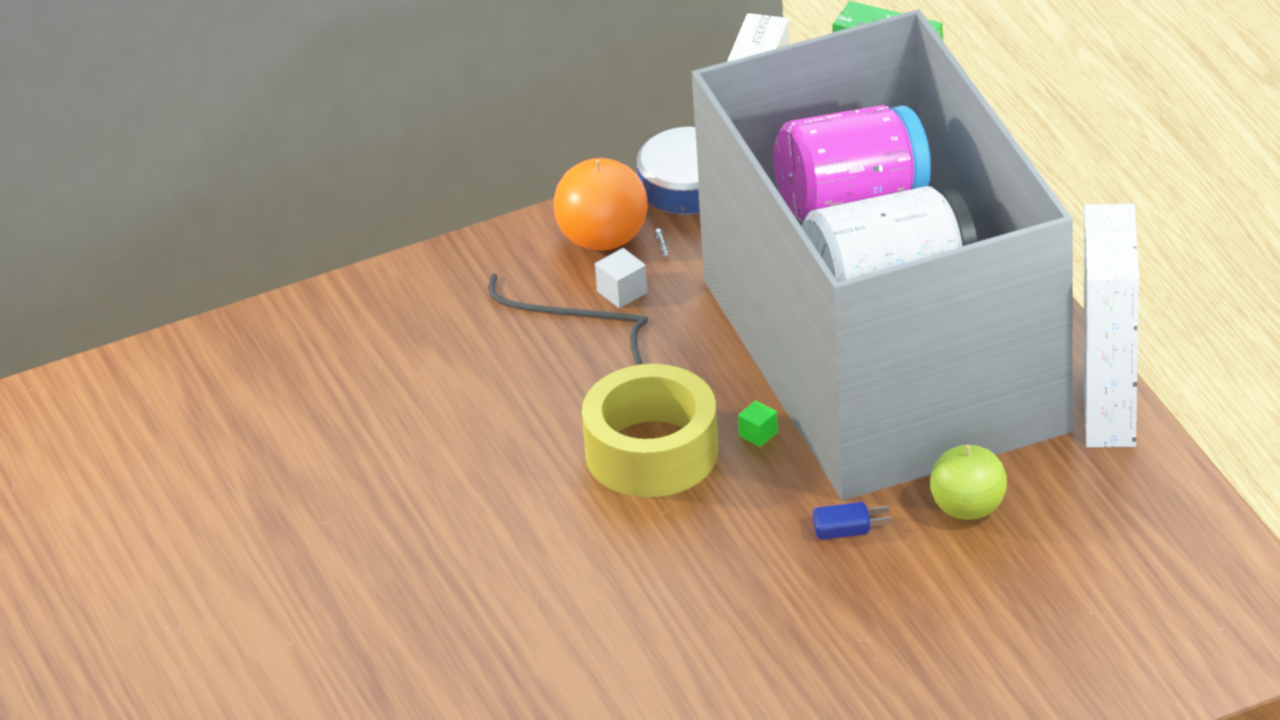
### How far apart are the charger near (x=846, y=520) and the jar near (x=850, y=158) in real space, point to point? A rough figure will do. Spell it out.
Thirty centimetres.

### Tell me how far into the scene the box near (x=1110, y=325) sits, measured from the camera. A rough figure will do. Spell it out.
Three hundred eighty-seven centimetres.

### is the charger near (x=846, y=520) further away than 200 centimetres from cam
Yes.

### Give me the range from the camera to the spot at (x=1202, y=322). A rough figure will do. Spell it out.
Five hundred nine centimetres.

